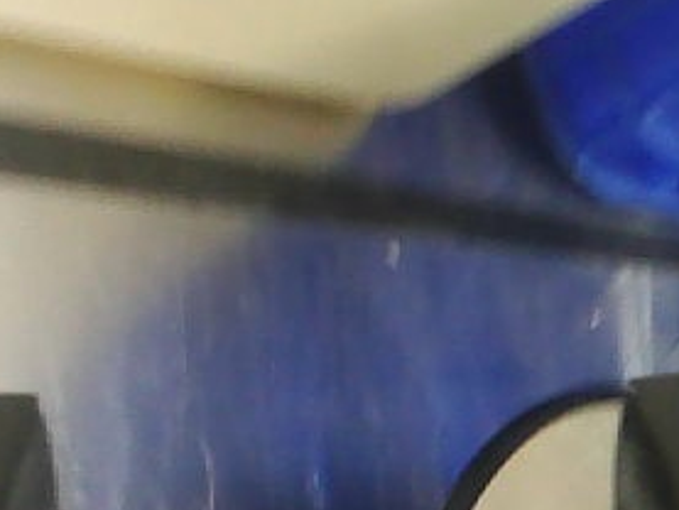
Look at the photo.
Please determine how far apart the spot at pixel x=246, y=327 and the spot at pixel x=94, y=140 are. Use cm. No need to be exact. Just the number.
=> 5
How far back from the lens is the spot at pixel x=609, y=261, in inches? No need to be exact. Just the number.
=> 16
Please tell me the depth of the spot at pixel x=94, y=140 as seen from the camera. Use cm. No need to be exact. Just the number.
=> 27
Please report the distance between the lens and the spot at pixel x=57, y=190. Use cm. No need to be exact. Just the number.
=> 26
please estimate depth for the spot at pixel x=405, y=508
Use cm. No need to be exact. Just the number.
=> 29
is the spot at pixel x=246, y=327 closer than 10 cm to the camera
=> no
